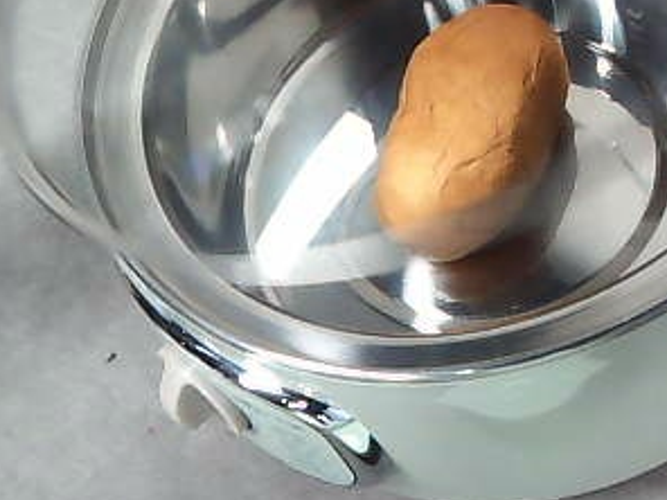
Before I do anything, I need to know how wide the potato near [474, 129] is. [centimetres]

5.5

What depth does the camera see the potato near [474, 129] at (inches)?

12.8

